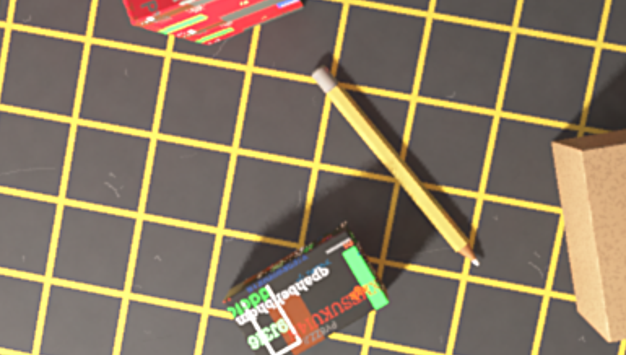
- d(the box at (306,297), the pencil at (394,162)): 8.7cm.
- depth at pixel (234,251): 79.8cm.
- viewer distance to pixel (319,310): 75.5cm.
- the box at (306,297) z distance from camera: 75.5cm.
